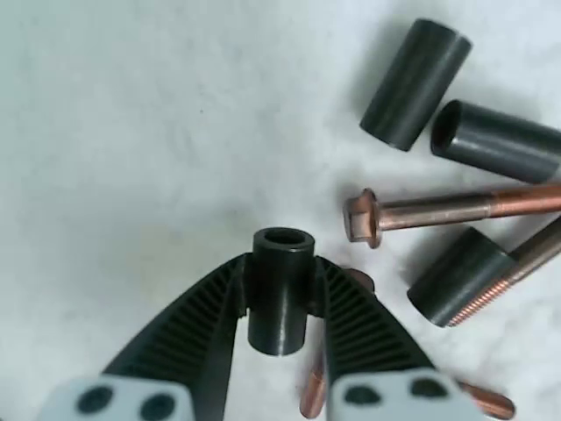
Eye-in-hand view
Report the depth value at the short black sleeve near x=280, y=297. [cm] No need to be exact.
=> 12 cm
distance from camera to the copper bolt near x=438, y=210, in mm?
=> 132 mm
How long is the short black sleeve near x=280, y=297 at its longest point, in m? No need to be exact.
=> 0.04 m
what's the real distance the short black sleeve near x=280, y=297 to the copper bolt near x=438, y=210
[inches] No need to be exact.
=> 2 in
